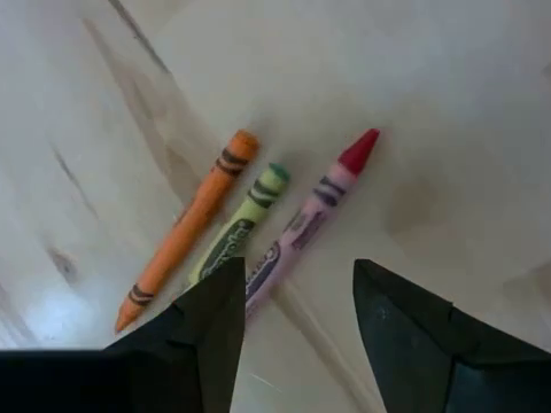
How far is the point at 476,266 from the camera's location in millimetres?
111

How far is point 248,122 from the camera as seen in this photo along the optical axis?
0.120 m

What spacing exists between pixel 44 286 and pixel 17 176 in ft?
0.151

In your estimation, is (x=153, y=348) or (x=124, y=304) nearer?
(x=153, y=348)

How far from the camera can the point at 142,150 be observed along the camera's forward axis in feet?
0.426

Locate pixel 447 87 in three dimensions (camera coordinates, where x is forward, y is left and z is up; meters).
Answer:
(0.105, -0.048, 0.033)

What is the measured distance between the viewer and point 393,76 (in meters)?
0.108

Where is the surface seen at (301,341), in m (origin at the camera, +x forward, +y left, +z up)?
(0.128, -0.009, -0.046)

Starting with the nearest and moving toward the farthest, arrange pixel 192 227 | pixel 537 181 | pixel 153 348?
pixel 153 348 → pixel 537 181 → pixel 192 227

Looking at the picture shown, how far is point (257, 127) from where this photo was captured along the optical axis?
0.391 ft

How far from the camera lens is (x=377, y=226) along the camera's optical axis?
0.116 meters

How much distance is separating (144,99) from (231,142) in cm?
3.7

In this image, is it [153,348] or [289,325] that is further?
[289,325]

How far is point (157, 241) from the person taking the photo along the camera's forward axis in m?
0.135

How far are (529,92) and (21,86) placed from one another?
16.9 cm

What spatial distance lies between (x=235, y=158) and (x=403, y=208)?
53 mm

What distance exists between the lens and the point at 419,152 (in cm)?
10.9

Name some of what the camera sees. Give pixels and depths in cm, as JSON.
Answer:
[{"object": "green crayon", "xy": [238, 225], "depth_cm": 11.9}, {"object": "orange crayon", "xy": [186, 231], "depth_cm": 12.5}, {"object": "red crayon", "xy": [310, 216], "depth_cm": 11.4}]
